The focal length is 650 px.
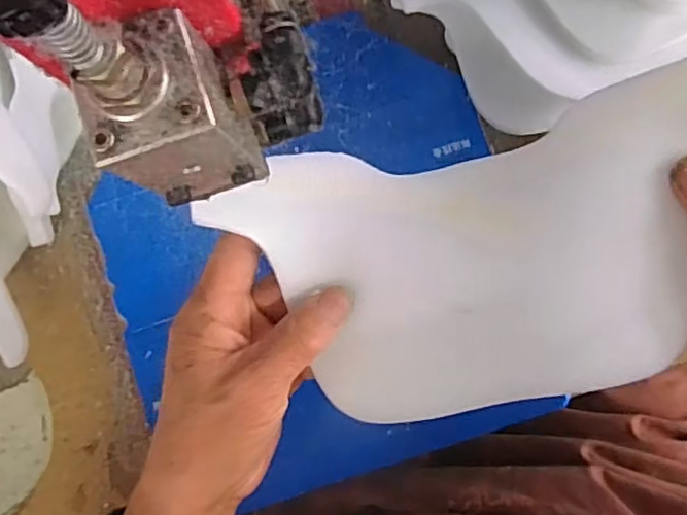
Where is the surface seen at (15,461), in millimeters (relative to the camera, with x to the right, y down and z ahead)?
(-242, 151, 496)

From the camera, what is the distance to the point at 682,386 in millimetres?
514

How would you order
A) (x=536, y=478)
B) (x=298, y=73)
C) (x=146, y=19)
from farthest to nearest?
(x=536, y=478) → (x=298, y=73) → (x=146, y=19)

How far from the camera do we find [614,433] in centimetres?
48.6

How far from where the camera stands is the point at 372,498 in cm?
50.6

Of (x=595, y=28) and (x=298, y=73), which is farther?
(x=595, y=28)

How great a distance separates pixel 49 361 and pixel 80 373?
0.088 ft

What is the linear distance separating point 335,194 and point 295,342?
0.238ft

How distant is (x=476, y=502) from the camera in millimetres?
458

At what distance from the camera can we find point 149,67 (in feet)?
0.543

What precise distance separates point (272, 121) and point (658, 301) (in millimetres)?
197

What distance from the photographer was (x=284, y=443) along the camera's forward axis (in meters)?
0.432

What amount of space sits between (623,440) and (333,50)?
0.367 m

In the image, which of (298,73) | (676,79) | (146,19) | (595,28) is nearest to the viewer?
(146,19)

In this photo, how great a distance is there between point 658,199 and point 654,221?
11 millimetres

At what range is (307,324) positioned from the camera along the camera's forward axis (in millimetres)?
299

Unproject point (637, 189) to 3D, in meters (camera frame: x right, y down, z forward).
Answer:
(0.134, -0.031, 0.292)

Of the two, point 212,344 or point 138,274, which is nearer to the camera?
point 212,344

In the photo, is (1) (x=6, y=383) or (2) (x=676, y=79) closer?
(2) (x=676, y=79)

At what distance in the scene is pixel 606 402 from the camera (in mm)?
503

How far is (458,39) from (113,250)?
0.287 metres

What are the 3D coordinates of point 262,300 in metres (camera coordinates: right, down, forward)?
(-0.040, 0.021, 0.321)

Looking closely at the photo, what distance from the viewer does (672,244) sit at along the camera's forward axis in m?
0.299
